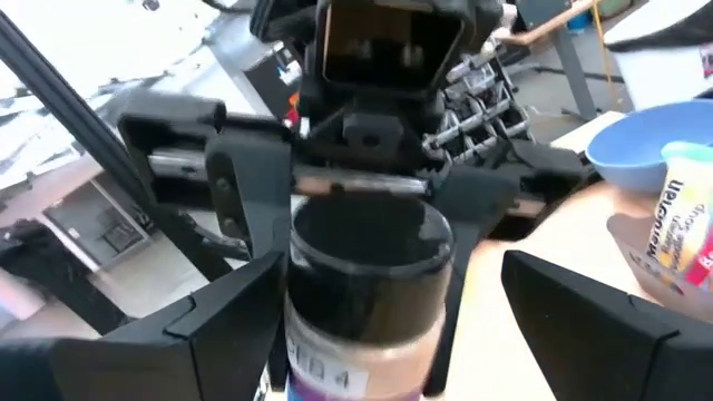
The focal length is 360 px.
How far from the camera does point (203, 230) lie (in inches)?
23.06

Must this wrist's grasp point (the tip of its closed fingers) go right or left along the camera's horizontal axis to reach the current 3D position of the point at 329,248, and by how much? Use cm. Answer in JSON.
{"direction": "left", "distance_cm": 1.8}

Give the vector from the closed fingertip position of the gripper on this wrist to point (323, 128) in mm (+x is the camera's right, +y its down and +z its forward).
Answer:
(-24, -48, 32)

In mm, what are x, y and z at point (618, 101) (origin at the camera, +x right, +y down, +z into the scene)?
(1656, -644, 2263)

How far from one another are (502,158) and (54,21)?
14.419 feet

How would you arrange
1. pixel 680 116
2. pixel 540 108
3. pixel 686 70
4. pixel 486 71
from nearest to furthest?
pixel 680 116, pixel 686 70, pixel 486 71, pixel 540 108

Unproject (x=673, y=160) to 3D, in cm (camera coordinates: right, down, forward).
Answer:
(29.4, -4.0, 33.2)

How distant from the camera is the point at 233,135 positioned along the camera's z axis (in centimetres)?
13.3

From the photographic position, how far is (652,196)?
0.465 m

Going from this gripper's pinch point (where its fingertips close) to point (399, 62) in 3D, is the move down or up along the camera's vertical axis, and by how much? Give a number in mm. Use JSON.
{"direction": "up", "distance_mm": 68}

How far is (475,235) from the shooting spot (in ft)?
0.431

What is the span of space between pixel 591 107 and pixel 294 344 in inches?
107.65

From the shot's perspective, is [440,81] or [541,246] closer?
[440,81]

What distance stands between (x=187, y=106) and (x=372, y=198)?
7.7 centimetres

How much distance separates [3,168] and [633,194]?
5.588m

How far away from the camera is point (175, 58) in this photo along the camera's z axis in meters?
4.203

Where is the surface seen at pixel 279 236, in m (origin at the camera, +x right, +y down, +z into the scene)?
(-0.026, 0.011, 0.118)

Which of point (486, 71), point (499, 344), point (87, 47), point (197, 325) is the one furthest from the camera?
point (87, 47)

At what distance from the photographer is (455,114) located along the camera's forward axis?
214.4 centimetres

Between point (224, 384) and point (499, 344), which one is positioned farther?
point (499, 344)

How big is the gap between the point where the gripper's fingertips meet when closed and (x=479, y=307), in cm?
41.4

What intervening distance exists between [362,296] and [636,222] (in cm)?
40.3

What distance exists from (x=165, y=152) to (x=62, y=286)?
659 millimetres

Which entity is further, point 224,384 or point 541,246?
point 541,246

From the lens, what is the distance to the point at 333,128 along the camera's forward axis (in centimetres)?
14.1

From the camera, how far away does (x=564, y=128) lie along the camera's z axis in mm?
2441

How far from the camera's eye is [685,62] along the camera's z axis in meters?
1.585
